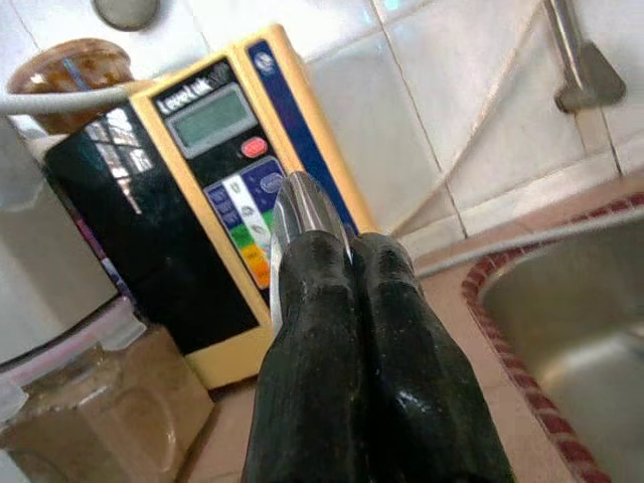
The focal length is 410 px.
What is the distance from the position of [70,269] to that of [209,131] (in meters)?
0.156

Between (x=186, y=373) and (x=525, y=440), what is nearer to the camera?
(x=525, y=440)

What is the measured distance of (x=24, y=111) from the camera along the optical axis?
280 mm

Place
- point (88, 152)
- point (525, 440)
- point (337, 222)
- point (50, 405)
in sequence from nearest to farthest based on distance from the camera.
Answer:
point (337, 222), point (525, 440), point (50, 405), point (88, 152)

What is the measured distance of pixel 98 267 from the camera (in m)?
0.344

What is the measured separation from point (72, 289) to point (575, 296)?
0.477 meters

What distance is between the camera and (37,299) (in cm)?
28.5

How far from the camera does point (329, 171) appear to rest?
1.074 feet

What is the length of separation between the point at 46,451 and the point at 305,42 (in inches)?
17.82

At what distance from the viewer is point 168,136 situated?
1.056 ft

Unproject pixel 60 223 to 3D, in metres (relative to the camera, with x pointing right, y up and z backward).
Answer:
(-0.218, 0.013, -0.330)

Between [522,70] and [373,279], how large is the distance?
477 mm

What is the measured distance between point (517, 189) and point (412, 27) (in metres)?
0.227

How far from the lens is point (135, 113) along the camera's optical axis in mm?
319

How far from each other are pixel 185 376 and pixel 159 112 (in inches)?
8.79

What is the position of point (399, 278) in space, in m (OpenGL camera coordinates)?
(0.014, -0.007, -0.076)

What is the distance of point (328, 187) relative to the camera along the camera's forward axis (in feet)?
1.081

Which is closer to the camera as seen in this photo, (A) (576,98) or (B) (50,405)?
(B) (50,405)

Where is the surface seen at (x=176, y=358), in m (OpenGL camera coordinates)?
(-0.128, -0.103, -0.346)

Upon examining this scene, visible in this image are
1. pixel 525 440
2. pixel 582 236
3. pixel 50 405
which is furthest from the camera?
pixel 582 236

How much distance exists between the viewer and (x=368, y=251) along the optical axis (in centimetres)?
9.0

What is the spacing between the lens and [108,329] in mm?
298

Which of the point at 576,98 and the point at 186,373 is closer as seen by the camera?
the point at 186,373
